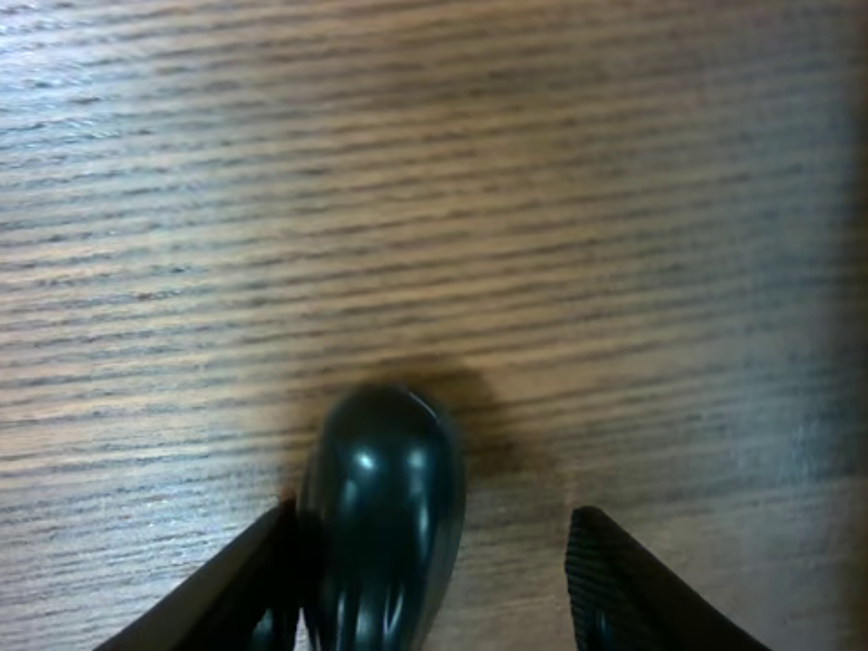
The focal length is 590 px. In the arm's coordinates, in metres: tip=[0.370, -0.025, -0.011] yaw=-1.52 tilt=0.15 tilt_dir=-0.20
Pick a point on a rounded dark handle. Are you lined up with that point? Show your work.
Rounded dark handle: pixel (382, 498)
Where the gripper would land: (433, 535)
Error right in the image: about -0.008 m
Error up in the image: about 0.015 m
Image right, in the arm's axes = (cos(yaw), sin(yaw)) = (cos(-1.52), sin(-1.52)) = (0.051, -0.999)
Image up, in the arm's axes = (-sin(yaw), cos(yaw)) = (0.999, 0.051)
Move = error right * image right + error up * image up = -0.008 * (0.051, -0.999) + 0.015 * (0.999, 0.051) = (0.015, 0.009) m
Target = tip + move = (0.370, -0.025) + (0.015, 0.009) = (0.385, -0.016) m
Length of the move = sqrt(0.015^2 + 0.009^2) = 0.017 m
Lined up (within 0.02 m)? 0.017 < 0.02, so yes
